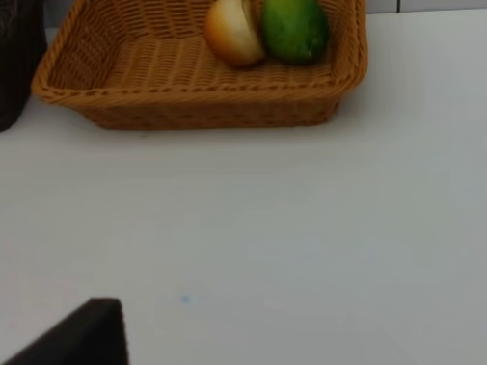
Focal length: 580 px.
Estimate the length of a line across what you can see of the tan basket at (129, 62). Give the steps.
True size ≈ 27.7 cm
Edges: (42, 61), (367, 46)
Apparent size = sqrt((367 - 42)^2 + (61 - 46)^2) = 325 px
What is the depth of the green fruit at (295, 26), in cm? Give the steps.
True size ≈ 6.0 cm
Edges: (262, 26), (327, 26)
Apparent size = 327 - 262 = 65 px
Distance = focal length * true size / apparent size = 580 * 6.0 / 65 = 53.5 cm
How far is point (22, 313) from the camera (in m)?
0.403
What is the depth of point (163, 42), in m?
0.604
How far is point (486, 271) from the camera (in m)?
0.398
